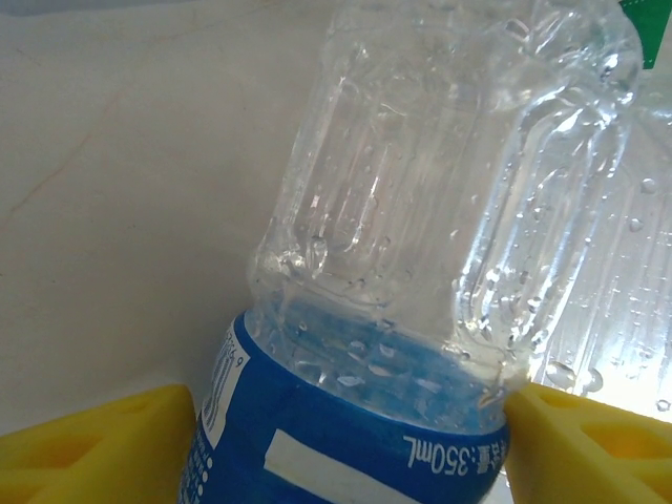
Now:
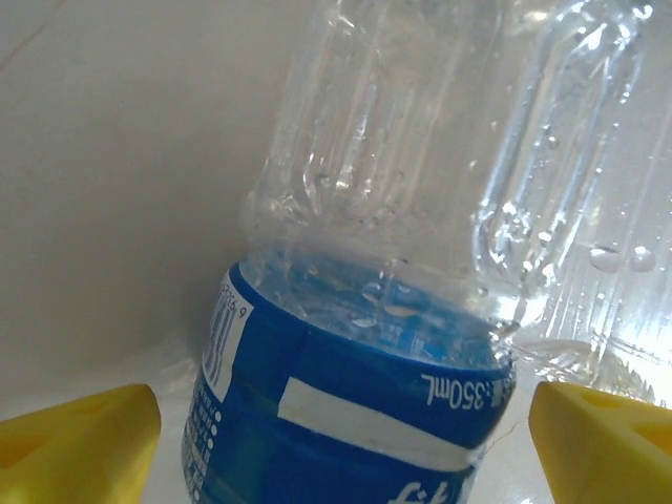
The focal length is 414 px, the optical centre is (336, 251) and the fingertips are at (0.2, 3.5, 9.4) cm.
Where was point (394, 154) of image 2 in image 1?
[383, 220]
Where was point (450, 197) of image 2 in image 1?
[433, 264]
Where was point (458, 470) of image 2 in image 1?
out of view
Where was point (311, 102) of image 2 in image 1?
[315, 163]
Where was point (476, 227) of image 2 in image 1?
[457, 293]
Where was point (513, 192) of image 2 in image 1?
[496, 261]
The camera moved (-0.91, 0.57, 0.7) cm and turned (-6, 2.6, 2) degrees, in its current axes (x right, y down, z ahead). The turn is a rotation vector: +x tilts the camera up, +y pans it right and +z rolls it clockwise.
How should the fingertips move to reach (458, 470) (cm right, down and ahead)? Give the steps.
Same point in image 1: out of view, so can't triangulate
Depth by eye ≈ 7.5 cm
Right of the camera = (x − centre x) × depth ÷ focal length = (458 − 336) × 7.5 ÷ 414 = 2.2 cm
Down from the camera = (y − centre y) × depth ÷ focal length = (470 − 251) × 7.5 ÷ 414 = 4.0 cm
From the fingertips = (right, down, depth) − fingertips = (2.2, 4.0, 7.5) − (0.2, 3.5, 9.4) = (2.0, 0.5, -1.9) cm
Would closing now pinch that exact spot? maybe
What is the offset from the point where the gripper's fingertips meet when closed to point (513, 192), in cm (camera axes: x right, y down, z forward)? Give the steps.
Same point in image 1: (496, 261)
Lens distortion: small
Corrected for the turn = (496, 261) rotated by (6, -2.6, -2) degrees = (475, 213)
Parallax in x = 475 − 513 = -38 px
Pixels from centre = 475 − 336 = 139 px
Depth = (focal length × move right − pixels from centre × move ahead) ÷ parallax = (414 × (-0.91) − 139 × 0.7) ÷ (-38) = (-376.74 − 97.3) ÷ (-38) = -474.04 ÷ (-38) = 12.5 cm
Right of the camera = (x − centre x) × depth ÷ focal length = (513 − 336) × 12.5 ÷ 414 = 5.3 cm
Down from the camera = (y − centre y) × depth ÷ focal length = (192 − 251) × 12.5 ÷ 414 = -1.8 cm
From the fingertips = (right, down, depth) − fingertips = (5.3, -1.8, 12.5) − (0.2, 3.5, 9.4) = (5.1, -5.3, 3.1) cm
Would closing now pinch that exact spot? no
